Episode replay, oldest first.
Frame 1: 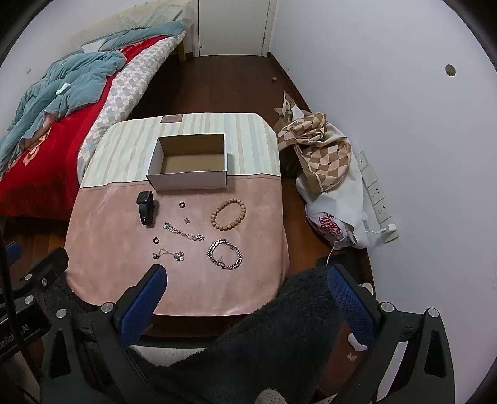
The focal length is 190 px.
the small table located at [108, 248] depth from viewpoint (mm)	363
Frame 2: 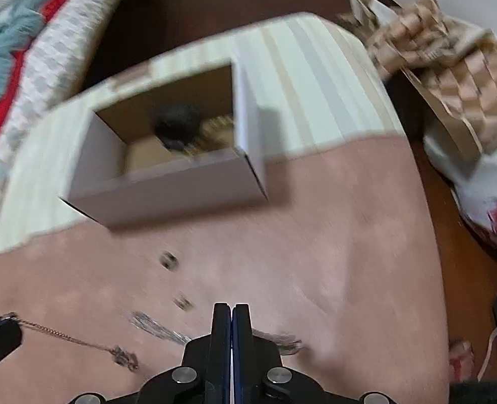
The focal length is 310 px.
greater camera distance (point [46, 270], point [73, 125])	point [73, 125]
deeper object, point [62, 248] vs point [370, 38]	point [370, 38]
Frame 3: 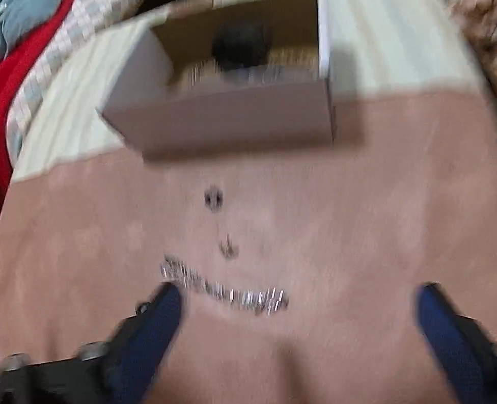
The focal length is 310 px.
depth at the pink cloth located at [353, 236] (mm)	198
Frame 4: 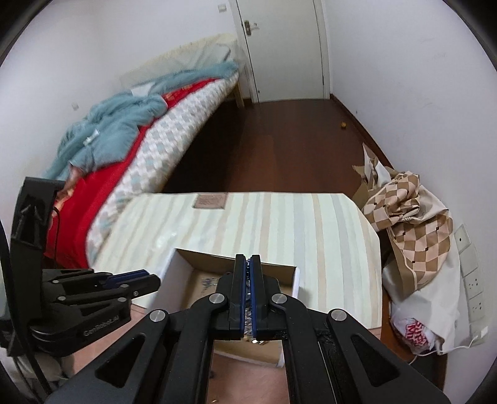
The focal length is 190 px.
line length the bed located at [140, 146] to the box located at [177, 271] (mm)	594
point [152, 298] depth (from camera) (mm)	217
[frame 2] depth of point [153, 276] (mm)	275
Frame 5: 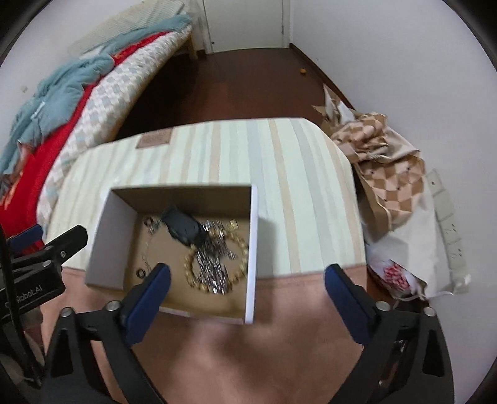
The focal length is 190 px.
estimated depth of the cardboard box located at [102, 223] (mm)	177
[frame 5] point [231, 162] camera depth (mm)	278
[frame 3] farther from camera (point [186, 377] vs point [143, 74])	point [143, 74]
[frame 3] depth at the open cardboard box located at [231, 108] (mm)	216
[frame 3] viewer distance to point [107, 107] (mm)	238
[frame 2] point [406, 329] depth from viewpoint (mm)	197
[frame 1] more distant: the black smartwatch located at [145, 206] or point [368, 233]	point [368, 233]
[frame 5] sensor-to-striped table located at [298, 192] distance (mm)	249
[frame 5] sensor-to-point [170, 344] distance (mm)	175
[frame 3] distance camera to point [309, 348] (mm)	178
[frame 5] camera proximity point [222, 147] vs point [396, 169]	point [222, 147]
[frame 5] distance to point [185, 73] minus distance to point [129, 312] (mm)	1308
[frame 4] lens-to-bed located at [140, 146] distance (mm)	638
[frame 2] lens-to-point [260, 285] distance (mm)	245
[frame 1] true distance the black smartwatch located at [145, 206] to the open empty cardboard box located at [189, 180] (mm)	117
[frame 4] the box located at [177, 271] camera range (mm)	270
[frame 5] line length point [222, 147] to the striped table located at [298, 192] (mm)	140
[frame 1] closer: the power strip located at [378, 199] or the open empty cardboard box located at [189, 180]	open empty cardboard box
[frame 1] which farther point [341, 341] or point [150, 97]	point [150, 97]
